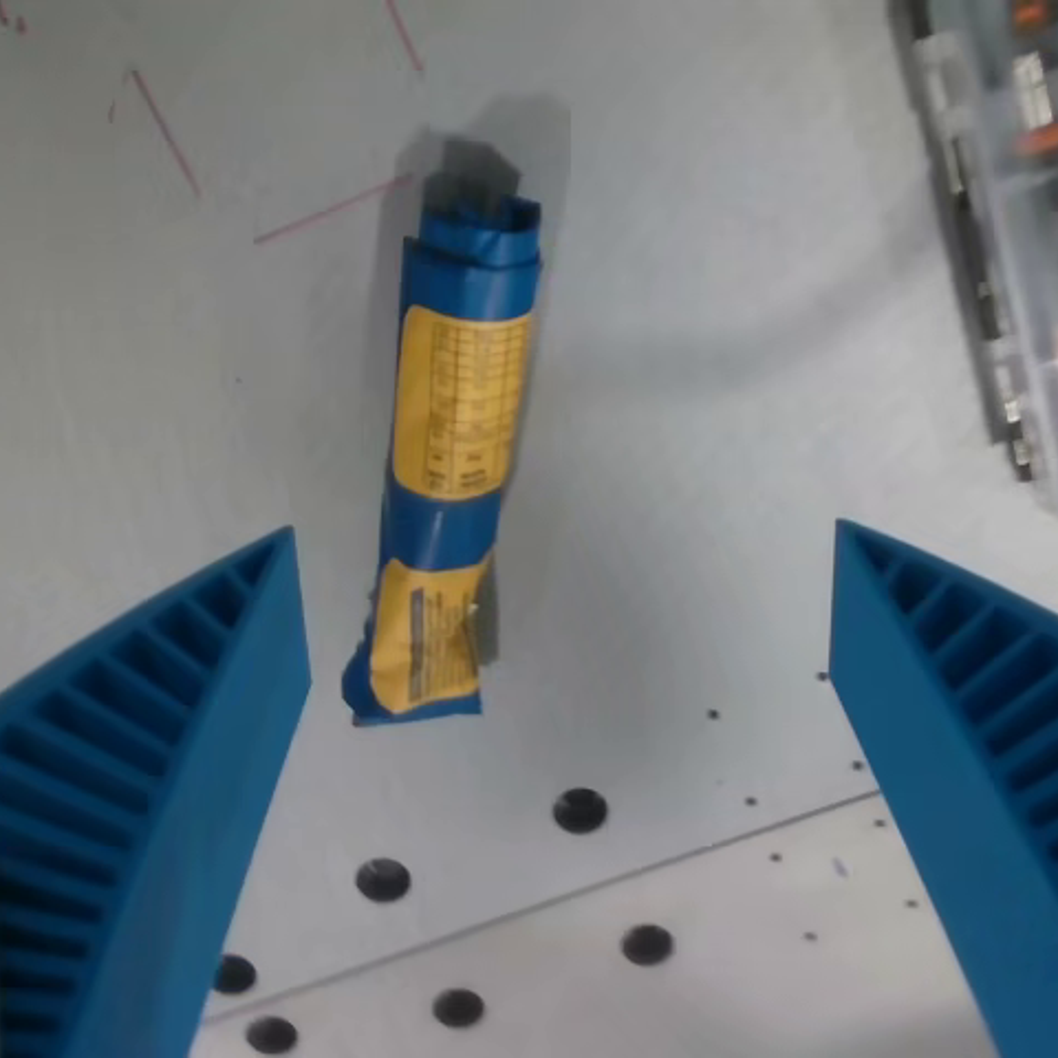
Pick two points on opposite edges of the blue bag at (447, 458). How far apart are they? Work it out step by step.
True size ≈ 15.8 cm
Edge pixels: (411, 718), (491, 150)
Size in pixels = √((491 - 411)² + (718 - 150)²) = 574 px
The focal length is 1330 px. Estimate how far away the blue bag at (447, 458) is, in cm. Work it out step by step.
Depth = focal length · true size / size in pixels = 1330 · 15.8 / 574 = 36.6 cm
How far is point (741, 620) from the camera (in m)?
0.41
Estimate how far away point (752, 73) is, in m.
0.34
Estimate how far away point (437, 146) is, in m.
0.34
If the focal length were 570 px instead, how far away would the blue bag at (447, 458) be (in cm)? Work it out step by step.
Depth = focal length · true size / size in pixels = 570 · 15.8 / 574 = 15.7 cm
